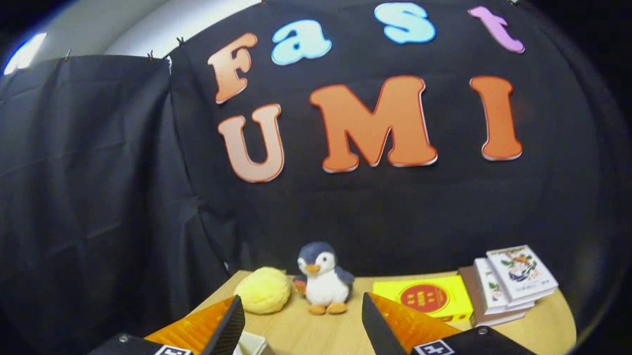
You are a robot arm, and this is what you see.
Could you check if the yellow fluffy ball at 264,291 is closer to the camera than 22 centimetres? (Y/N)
N

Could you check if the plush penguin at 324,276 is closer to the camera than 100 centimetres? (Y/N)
Y

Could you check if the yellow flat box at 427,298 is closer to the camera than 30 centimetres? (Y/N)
N

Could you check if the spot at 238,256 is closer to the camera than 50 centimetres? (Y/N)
N

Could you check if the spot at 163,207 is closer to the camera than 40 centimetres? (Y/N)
N

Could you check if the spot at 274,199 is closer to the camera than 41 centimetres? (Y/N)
N

